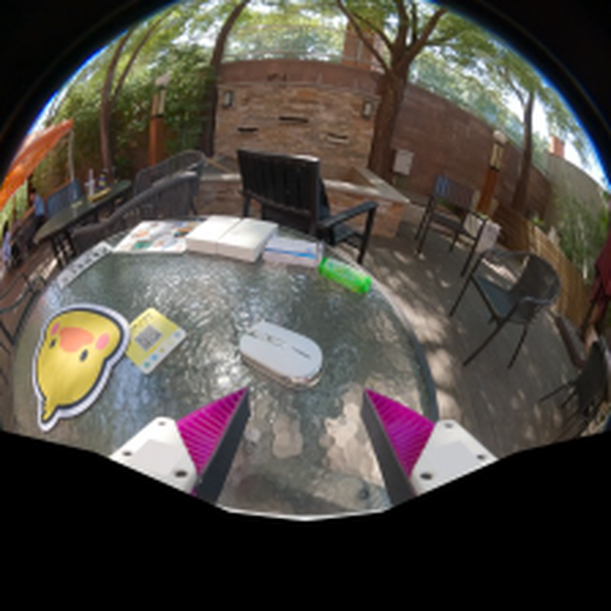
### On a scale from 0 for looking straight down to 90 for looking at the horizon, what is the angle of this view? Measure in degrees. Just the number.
48

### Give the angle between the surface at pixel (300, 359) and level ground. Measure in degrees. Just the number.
7

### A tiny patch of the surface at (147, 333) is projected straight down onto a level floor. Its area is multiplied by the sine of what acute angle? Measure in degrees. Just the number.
89

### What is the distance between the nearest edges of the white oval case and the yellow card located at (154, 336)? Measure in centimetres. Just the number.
8

